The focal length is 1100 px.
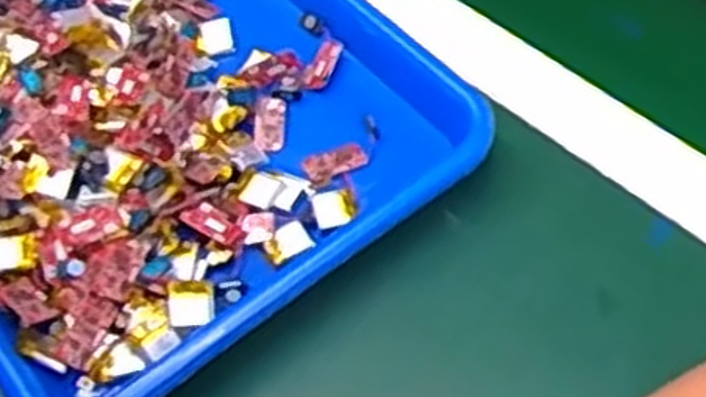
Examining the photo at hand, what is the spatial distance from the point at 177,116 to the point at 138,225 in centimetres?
5.7

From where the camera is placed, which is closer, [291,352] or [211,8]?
[291,352]

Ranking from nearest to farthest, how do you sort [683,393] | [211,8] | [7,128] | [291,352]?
[683,393]
[291,352]
[7,128]
[211,8]

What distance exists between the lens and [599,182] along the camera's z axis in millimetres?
524

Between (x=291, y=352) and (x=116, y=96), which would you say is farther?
(x=116, y=96)

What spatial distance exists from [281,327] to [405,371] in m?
0.057

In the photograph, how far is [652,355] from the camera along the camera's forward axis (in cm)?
47.9

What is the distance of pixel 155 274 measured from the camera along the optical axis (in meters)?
0.494

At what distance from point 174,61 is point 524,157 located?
0.185 metres

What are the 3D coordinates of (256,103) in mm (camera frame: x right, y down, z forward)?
(-48, -48, 561)

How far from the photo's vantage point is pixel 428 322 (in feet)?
1.617

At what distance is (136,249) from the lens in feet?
1.644

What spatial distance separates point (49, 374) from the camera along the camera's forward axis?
0.482 metres

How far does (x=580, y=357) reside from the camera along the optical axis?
48.3 cm

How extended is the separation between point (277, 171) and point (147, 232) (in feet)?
0.228

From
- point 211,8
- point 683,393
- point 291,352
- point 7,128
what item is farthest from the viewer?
point 211,8

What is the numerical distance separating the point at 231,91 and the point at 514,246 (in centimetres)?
16.4

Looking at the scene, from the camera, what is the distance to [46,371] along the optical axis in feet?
1.581

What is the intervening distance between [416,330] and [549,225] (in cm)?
8.3

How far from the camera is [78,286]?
494 mm

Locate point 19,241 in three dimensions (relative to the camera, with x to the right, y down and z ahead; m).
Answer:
(-0.149, 0.019, 0.509)

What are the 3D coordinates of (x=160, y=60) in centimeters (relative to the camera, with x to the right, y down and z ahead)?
(-10.0, -7.2, 57.7)
